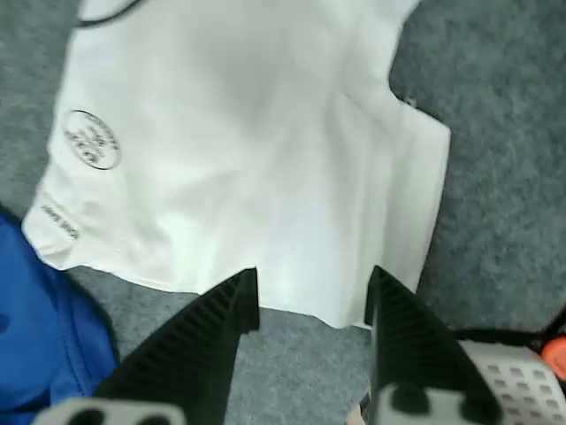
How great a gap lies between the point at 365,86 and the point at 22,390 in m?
0.27

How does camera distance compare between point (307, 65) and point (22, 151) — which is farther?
point (22, 151)

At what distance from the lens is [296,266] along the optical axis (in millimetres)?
216

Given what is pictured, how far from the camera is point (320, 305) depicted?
21.9 cm

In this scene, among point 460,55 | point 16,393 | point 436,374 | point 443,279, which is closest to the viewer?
point 436,374

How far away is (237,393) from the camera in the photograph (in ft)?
0.82

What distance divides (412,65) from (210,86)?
102 millimetres

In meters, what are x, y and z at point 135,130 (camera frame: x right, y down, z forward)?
(-0.074, -0.042, 0.204)

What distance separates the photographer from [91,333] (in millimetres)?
240

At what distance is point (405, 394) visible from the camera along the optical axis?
0.251 ft

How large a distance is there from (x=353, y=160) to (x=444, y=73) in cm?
6.0

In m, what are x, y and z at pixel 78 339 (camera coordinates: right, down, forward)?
(-0.120, 0.075, 0.238)

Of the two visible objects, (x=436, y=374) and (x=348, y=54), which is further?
(x=348, y=54)

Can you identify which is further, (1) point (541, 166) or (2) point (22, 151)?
(2) point (22, 151)

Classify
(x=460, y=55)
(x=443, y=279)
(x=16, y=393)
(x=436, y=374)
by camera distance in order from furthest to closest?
(x=16, y=393) → (x=443, y=279) → (x=460, y=55) → (x=436, y=374)

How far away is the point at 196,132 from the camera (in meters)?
0.21

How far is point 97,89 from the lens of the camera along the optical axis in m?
0.20

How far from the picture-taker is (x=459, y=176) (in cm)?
20.7

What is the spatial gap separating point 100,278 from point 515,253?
0.787 feet

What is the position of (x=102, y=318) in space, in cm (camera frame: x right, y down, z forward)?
(-11.4, 6.6, 25.5)

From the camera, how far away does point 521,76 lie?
0.633ft

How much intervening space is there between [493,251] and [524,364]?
0.191ft

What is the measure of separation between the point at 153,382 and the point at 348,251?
0.15 meters
